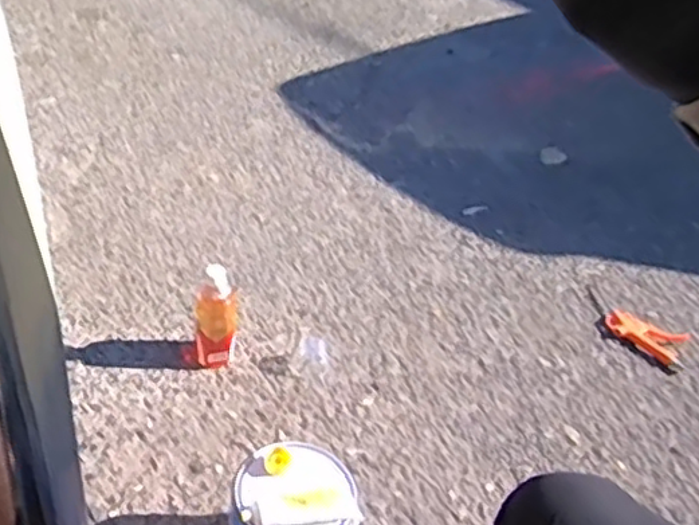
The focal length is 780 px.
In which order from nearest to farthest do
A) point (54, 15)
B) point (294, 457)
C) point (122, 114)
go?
point (294, 457), point (122, 114), point (54, 15)

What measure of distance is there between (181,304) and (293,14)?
157.7 centimetres

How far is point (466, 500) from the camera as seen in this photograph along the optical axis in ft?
3.867

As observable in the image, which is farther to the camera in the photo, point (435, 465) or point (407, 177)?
point (407, 177)

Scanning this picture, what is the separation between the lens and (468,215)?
181.2 centimetres

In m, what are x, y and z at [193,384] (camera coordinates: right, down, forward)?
(-0.260, 0.204, 1.288)

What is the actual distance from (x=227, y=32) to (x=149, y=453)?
168.1 cm

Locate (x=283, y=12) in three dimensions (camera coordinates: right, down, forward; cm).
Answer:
(-22.8, -85.7, 269.5)

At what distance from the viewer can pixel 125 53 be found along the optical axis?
232.3 cm

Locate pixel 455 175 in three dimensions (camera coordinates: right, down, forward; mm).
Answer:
(258, -215, 1969)

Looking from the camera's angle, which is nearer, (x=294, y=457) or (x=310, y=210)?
(x=294, y=457)

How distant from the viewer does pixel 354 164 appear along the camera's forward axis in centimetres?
193.4

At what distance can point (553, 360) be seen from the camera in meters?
1.447

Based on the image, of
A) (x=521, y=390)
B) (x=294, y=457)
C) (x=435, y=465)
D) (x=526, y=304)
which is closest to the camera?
(x=294, y=457)

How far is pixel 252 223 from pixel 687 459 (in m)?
0.925

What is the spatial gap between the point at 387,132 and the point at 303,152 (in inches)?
10.19

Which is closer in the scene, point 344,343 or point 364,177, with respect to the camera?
point 344,343

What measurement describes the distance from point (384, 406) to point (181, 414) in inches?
13.13

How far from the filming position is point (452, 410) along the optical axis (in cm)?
132.2

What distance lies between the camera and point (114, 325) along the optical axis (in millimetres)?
1376

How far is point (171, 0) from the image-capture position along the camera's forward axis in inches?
106.38

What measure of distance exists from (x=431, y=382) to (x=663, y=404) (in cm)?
39.4

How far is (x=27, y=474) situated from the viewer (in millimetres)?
298
